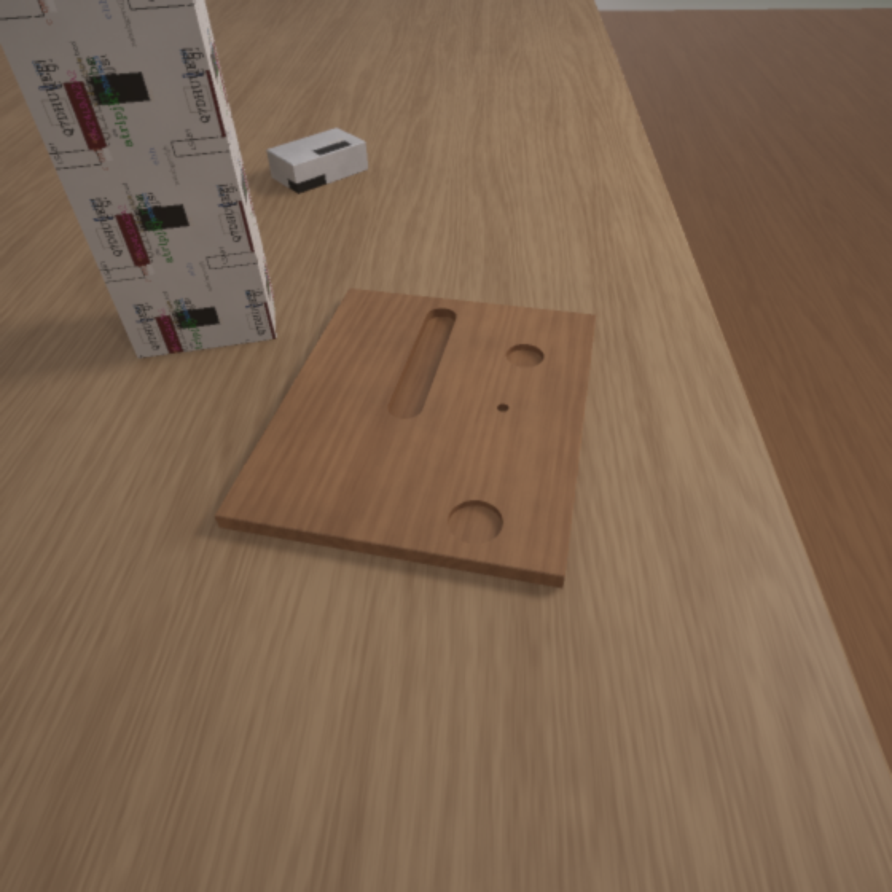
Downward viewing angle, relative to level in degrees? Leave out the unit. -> 45
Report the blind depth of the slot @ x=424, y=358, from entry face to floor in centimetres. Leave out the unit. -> 0.6
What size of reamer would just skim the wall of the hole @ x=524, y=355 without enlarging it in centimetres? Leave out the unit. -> 2.2
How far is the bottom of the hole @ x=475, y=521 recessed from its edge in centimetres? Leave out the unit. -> 0.4
